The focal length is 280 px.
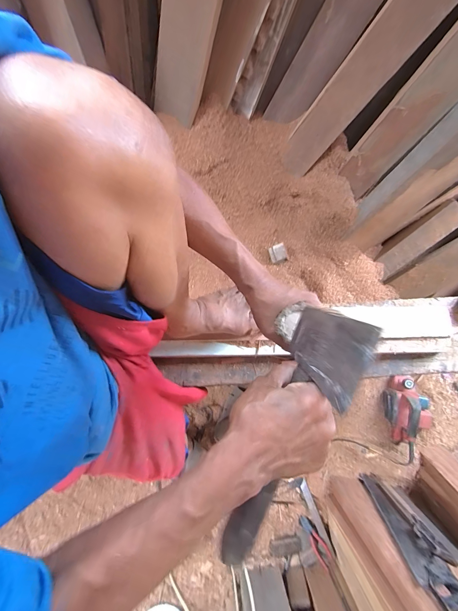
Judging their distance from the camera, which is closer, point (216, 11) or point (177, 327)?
point (177, 327)

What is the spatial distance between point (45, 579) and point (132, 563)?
63 millimetres

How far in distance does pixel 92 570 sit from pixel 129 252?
257 mm

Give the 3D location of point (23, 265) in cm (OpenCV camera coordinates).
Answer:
(-15.7, -3.1, 21.2)

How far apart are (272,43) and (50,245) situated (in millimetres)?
753

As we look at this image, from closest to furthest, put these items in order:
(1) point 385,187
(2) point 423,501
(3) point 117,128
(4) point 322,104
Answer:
(3) point 117,128, (4) point 322,104, (1) point 385,187, (2) point 423,501

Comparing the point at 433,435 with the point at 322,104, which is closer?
the point at 322,104

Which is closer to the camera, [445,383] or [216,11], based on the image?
[216,11]

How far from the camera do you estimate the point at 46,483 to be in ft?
0.953

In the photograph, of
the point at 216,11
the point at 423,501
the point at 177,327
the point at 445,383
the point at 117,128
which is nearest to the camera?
the point at 117,128

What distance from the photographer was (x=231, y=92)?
718 mm

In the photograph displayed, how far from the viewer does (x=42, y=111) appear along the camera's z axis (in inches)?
6.16

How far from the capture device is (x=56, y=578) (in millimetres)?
223

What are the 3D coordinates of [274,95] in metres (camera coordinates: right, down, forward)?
(0.127, -0.583, 0.771)

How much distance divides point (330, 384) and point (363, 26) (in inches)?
31.76

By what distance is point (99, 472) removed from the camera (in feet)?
1.673

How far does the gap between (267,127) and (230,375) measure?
0.702m

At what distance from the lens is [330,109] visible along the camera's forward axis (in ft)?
2.404

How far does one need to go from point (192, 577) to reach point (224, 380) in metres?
0.884

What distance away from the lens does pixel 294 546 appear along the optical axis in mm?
1032

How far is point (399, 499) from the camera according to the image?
0.967m

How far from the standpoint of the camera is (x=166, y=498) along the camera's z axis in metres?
0.243

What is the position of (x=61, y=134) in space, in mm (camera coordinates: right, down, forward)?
(-98, -100, 162)
